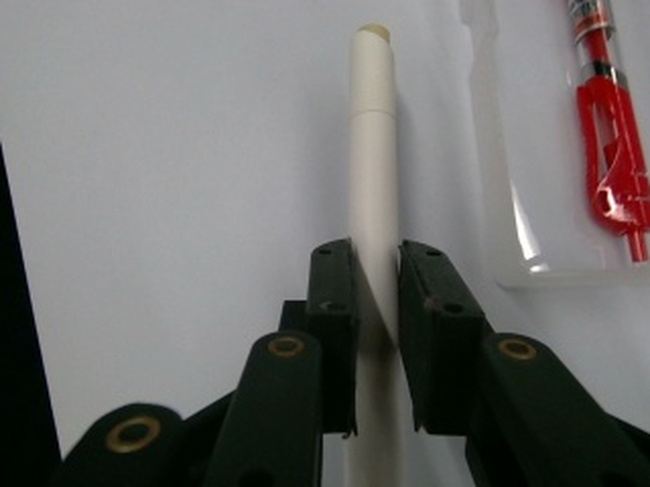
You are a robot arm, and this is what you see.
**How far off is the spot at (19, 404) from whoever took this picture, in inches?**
8.8

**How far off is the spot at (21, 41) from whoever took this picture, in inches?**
6.2

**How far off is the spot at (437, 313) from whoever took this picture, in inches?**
2.7

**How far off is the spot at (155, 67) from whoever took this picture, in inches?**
6.0

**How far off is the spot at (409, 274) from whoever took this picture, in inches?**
3.3

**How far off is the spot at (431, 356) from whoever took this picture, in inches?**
2.7

